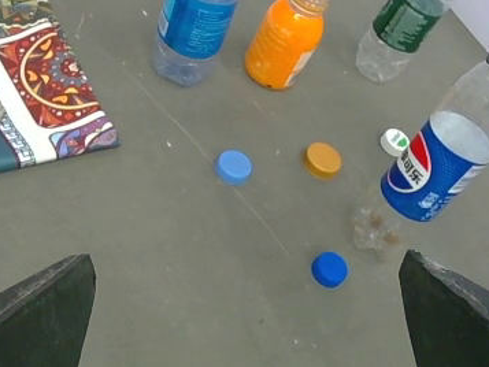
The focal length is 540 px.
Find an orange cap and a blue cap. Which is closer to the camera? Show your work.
Orange cap: pixel (321, 156), depth ≈ 54.7 cm
Blue cap: pixel (330, 269), depth ≈ 47.0 cm
Depths: 47.0 < 54.7
Answer: blue cap
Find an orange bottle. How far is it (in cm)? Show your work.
Location: (286, 39)
Edges: (265, 19), (317, 46)
Apparent size = sqrt((317 - 265)^2 + (46 - 19)^2) = 59 px
Real size ≈ 6.1 cm
Depth = focal length * real size / apparent size = 540 * 6.1 / 59 = 55.8 cm
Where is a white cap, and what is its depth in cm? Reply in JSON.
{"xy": [393, 141], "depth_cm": 60.4}
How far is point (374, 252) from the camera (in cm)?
51.3
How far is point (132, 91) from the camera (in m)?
0.521
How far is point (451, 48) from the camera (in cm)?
80.1
